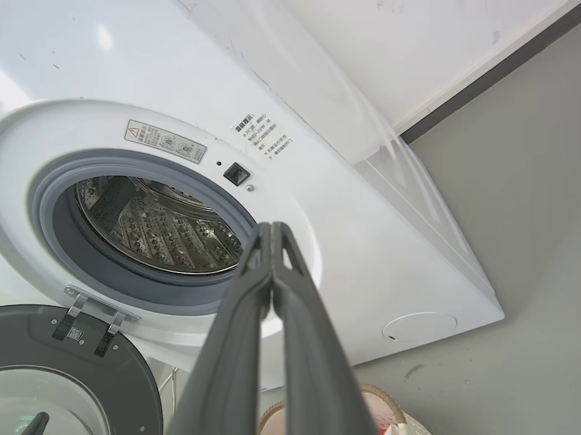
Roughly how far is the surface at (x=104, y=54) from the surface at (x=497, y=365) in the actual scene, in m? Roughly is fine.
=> Approx. 0.64 m.
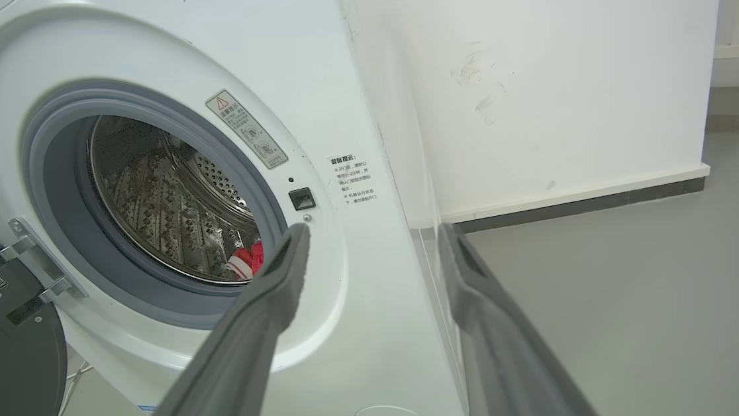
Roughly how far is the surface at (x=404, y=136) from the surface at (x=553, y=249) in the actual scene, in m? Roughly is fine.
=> Approx. 0.61 m.
